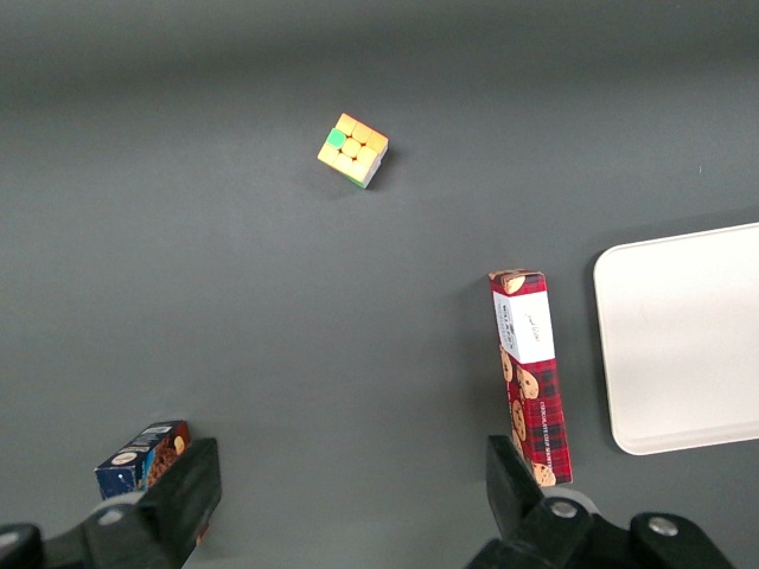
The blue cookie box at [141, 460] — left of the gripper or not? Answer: yes
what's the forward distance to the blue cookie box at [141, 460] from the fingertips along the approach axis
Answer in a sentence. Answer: Projected onto the approach axis, the distance from the fingertips to the blue cookie box at [141, 460] comes to 31.3cm.
